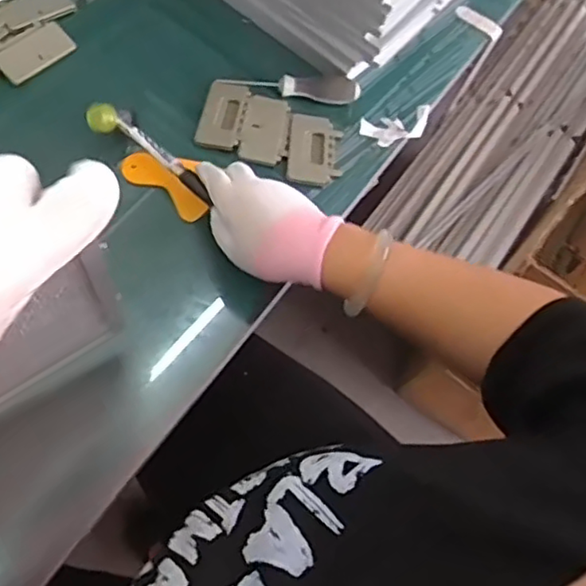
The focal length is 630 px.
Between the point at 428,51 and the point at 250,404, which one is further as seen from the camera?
the point at 428,51

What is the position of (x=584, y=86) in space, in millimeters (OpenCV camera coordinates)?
(439, -319, 989)

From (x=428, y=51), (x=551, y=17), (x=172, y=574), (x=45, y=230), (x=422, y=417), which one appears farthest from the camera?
(x=422, y=417)

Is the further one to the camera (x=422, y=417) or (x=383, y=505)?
(x=422, y=417)

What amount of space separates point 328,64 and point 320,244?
0.29 metres

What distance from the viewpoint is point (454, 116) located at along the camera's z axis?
92.0 centimetres

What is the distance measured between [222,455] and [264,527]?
16.80 inches

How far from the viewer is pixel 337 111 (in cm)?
72.0

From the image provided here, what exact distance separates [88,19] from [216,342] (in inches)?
23.09

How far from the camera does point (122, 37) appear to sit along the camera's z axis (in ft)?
2.90

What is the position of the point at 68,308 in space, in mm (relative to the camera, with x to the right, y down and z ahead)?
(-173, 11, 473)

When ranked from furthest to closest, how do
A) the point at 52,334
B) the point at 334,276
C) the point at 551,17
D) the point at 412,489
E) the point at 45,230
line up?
the point at 551,17 → the point at 334,276 → the point at 52,334 → the point at 412,489 → the point at 45,230

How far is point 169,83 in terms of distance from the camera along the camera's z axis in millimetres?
907

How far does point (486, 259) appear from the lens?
85.3cm

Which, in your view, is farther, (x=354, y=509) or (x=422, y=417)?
(x=422, y=417)

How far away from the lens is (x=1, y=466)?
2.235 feet

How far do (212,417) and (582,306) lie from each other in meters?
0.42

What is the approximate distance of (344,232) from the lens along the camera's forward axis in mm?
543

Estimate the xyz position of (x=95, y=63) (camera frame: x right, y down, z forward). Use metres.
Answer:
(-0.305, -0.356, 0.915)

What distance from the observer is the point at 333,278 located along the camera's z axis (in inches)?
20.66

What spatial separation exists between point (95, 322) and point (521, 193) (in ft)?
2.18

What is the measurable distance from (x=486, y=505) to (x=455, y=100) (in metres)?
0.75

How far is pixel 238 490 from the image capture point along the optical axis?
0.37 m
